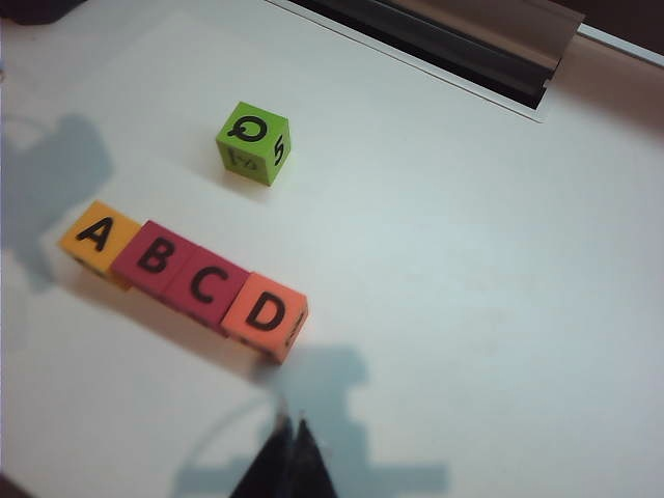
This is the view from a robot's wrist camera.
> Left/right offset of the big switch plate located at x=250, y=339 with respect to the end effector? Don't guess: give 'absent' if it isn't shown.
absent
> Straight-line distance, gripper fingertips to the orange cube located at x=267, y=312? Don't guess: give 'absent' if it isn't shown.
28.1 cm
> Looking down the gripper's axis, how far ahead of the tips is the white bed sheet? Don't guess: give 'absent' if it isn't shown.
absent
